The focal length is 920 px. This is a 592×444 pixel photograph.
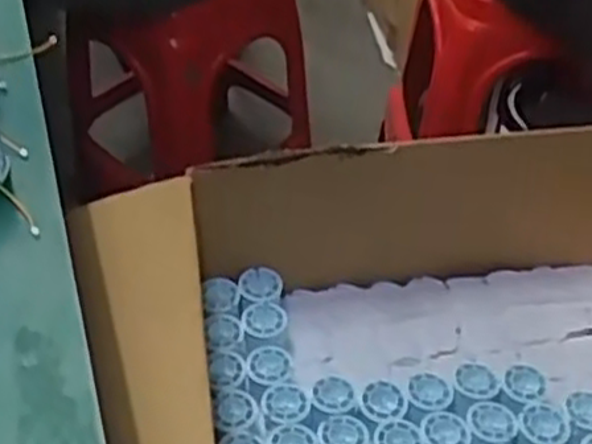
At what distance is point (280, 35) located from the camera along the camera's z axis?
1571 mm

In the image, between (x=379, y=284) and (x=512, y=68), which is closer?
(x=379, y=284)

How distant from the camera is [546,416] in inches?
42.40

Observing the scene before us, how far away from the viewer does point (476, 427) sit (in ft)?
3.494

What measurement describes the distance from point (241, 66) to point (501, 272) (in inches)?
31.05

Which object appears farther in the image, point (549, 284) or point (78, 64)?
point (78, 64)

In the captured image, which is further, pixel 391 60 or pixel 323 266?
pixel 391 60

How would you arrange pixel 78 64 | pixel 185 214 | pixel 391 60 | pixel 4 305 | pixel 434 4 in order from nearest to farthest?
pixel 4 305 < pixel 185 214 < pixel 434 4 < pixel 78 64 < pixel 391 60

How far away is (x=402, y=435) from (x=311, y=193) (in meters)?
0.315

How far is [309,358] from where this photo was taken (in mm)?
1183

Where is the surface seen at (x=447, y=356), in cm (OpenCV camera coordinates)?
(19.6, 17.4, 121.8)

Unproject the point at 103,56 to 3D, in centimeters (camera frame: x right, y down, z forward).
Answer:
(-35.4, -30.5, 167.8)

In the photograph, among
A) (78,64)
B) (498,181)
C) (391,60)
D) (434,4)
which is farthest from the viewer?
(391,60)

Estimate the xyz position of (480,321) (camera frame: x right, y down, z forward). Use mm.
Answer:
(244, 133, 1249)

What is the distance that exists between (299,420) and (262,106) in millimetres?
1023

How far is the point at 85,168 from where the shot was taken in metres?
1.738

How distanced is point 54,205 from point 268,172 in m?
0.514

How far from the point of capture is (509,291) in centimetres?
128.8

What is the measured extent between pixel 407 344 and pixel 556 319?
0.668 ft

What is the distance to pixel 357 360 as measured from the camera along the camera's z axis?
1200 millimetres

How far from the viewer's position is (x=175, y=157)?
1.565m

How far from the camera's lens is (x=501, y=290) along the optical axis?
4.237 ft

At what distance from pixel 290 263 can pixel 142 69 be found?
0.410 m
